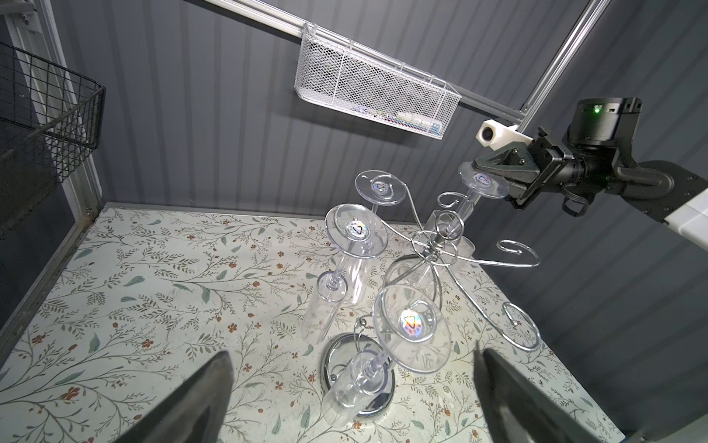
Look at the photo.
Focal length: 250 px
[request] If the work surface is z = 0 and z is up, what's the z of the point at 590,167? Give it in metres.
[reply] 0.446 m
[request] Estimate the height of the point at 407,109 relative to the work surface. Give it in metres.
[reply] 0.388 m
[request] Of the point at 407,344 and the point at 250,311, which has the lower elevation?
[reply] The point at 250,311
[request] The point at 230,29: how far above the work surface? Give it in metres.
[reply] 0.410 m
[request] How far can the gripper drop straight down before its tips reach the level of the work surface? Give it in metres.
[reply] 0.390 m
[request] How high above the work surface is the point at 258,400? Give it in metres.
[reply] 0.000 m
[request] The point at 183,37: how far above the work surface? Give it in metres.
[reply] 0.372 m
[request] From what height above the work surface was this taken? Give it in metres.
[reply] 0.481 m
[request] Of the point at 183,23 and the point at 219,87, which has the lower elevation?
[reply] The point at 219,87
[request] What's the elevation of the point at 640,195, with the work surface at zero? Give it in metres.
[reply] 0.444 m
